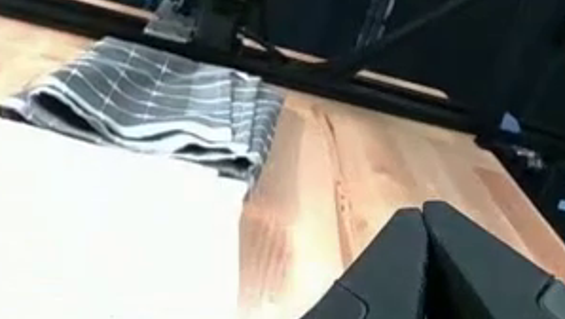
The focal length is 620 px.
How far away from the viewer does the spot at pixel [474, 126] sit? 30.5 inches
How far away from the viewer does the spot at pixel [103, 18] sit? 30.1 inches
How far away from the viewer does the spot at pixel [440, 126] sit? 30.2 inches
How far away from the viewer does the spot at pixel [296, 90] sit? 30.3 inches
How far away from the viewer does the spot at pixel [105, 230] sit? 14.2 inches
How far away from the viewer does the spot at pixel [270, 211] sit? 18.4 inches
